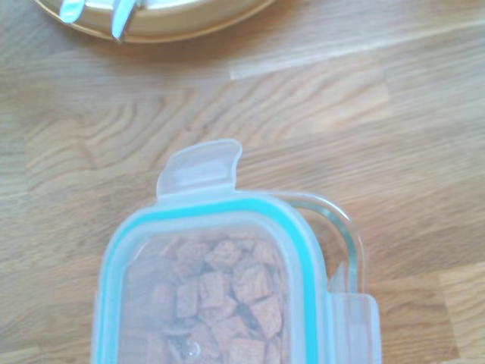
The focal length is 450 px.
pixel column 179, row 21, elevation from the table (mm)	33
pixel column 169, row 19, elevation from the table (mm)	37
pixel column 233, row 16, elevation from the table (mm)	22
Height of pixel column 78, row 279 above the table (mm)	0
